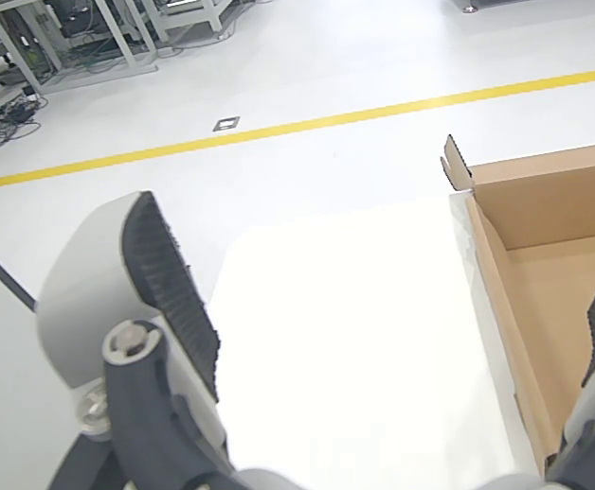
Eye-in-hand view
Please tell me the depth of point [359, 416] as seen from the camera. (Unit: inches) Answer in a sentence. Answer: Seen from the camera, point [359, 416] lies at a depth of 12.9 in.
Estimate the camera's range to point [590, 478]. (Unit: inches) Answer in a sentence. Answer: From the lens, point [590, 478] is about 2.4 in away.
What is the distance between the camera and point [37, 345] in inches? Answer in a sentence. Answer: The depth of point [37, 345] is 24.5 in.
Compute the depth of point [141, 421] in camera coordinates. (Unit: inches) Answer in a sentence. Answer: The range from the camera to point [141, 421] is 3.0 in.
What distance is point [23, 83] from the camera at in inches? Answer in a sentence. Answer: The depth of point [23, 83] is 154.6 in.
Point [66, 24] further away than point [284, 341]? Return a boolean. Answer: True
